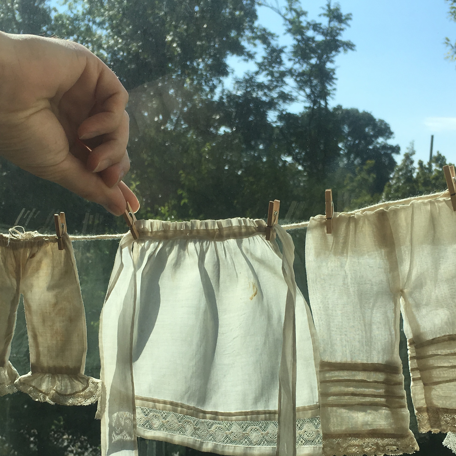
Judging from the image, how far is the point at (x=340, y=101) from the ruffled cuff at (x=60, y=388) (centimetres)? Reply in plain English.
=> Measured point to point, the point at (x=340, y=101) and the ruffled cuff at (x=60, y=388) are 28.3 centimetres apart.
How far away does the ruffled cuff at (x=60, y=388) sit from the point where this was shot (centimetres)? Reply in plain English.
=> The depth of the ruffled cuff at (x=60, y=388) is 64.1 centimetres.
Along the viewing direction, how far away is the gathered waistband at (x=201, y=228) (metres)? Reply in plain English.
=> The gathered waistband at (x=201, y=228) is at a depth of 0.578 metres.
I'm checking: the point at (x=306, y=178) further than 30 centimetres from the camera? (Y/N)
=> Y.
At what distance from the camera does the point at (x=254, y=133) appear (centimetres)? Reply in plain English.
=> In this image, the depth of the point at (x=254, y=133) is roughly 63.0 centimetres.
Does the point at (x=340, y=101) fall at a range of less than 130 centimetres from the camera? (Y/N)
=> Y.
